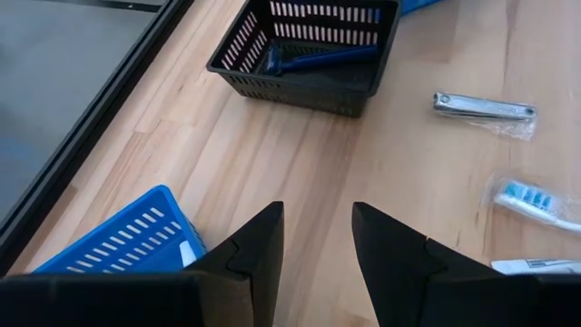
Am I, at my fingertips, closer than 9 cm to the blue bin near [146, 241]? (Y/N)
N.

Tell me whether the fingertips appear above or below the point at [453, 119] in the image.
Below.

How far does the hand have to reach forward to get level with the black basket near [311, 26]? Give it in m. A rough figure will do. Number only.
0.24

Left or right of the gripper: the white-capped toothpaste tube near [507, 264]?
right

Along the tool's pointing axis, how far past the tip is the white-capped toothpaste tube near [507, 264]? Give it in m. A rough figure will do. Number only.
0.07

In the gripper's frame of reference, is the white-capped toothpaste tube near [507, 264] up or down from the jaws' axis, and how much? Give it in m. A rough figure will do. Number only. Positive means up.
-0.07

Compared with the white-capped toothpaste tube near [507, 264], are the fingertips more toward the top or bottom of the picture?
Top.

